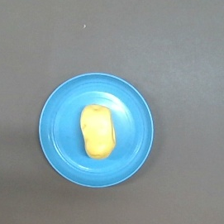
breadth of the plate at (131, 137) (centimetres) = 19.7
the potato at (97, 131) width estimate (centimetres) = 5.1
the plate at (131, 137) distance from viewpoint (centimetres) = 55.8
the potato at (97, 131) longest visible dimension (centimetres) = 8.9
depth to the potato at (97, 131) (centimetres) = 51.3
